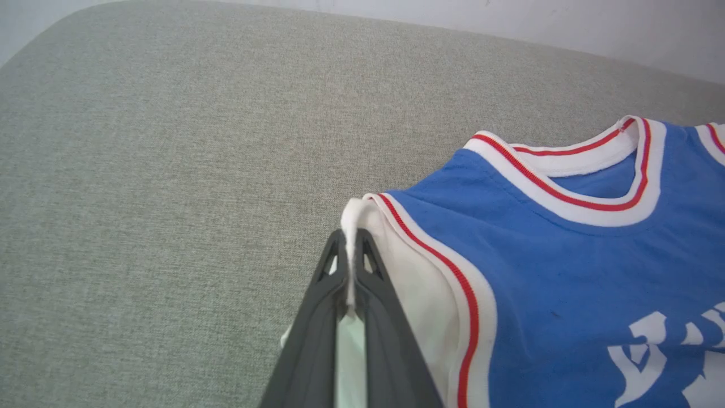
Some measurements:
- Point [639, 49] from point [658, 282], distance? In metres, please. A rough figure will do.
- about 0.53 m
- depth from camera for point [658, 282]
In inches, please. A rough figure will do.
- about 6 in
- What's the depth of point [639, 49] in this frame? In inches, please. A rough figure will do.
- about 18 in
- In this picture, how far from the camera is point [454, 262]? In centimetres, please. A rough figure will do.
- about 13 cm
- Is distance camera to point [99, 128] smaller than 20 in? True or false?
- true
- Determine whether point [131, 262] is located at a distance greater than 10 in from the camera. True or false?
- false
